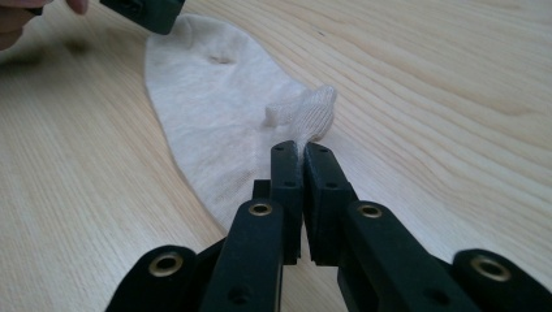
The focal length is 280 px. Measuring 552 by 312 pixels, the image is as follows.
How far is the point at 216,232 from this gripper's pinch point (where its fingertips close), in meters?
0.046

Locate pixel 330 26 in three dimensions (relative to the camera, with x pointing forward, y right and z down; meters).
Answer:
(0.214, 0.041, -0.098)

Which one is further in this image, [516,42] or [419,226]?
[516,42]

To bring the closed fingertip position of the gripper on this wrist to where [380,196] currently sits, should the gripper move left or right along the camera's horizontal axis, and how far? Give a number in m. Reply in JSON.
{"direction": "right", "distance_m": 0.040}

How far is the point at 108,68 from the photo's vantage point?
0.688 feet

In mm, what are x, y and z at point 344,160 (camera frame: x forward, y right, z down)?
(145, 35, 2)

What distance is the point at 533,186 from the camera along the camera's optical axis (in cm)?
12.8

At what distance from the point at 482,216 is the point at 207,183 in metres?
0.123

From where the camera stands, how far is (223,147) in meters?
0.148

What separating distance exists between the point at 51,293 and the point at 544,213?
0.704 feet

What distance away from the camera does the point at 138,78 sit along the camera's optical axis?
0.199m

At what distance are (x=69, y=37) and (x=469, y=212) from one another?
312 mm

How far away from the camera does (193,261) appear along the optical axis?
60mm

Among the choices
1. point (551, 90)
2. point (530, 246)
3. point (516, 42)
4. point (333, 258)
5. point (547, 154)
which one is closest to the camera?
point (333, 258)

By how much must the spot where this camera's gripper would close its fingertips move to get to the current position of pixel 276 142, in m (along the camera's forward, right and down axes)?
(0.029, -0.008, -0.013)

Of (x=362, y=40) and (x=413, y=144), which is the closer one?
(x=413, y=144)

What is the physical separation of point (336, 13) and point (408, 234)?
208mm

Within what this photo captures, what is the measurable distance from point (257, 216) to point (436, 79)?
0.158m

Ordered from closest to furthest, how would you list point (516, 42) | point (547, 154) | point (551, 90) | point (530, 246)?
point (530, 246) → point (547, 154) → point (551, 90) → point (516, 42)

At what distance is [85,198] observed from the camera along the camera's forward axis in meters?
0.146

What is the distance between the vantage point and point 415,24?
0.206 metres

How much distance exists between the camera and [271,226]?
6.6 cm

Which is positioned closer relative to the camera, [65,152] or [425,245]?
[425,245]

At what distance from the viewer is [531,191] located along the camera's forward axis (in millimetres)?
127

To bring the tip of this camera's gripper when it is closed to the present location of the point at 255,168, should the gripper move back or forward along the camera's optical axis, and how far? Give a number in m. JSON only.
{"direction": "forward", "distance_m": 0.021}

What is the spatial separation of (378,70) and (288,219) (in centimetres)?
14.0

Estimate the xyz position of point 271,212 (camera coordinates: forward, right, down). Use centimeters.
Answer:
(7.1, -0.1, 1.4)
